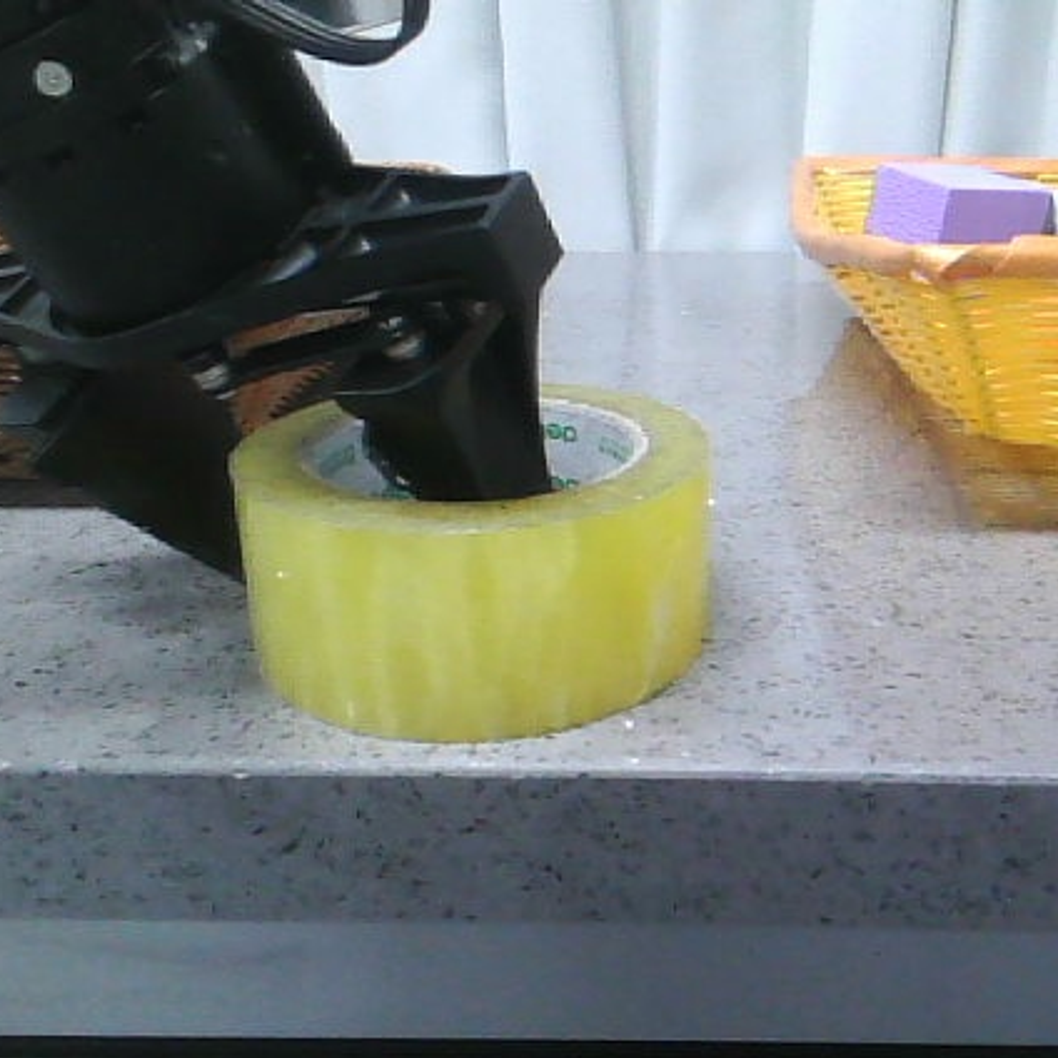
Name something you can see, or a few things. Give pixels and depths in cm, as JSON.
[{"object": "yellow tape roll", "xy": [375, 607], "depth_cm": 24.8}, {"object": "white curtain", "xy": [652, 126], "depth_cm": 83.6}, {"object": "purple foam block", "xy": [909, 203], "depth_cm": 58.1}, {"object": "yellow woven basket", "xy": [1034, 350], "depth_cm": 34.2}]
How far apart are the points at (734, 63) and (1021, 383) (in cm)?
54.0
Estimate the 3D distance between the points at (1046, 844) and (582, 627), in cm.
10.7
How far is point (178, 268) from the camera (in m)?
0.232
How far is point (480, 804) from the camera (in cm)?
25.4
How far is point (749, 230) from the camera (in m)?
0.842
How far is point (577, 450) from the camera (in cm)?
32.4
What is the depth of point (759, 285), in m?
0.855
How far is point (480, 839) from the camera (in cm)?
25.7
